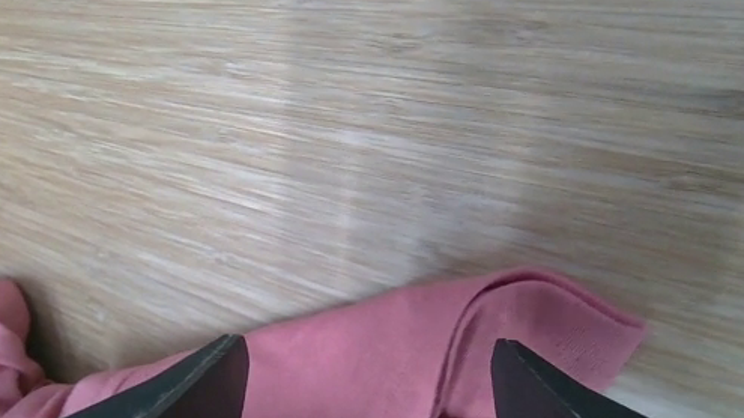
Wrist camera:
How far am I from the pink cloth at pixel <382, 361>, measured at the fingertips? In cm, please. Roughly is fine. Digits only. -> 3
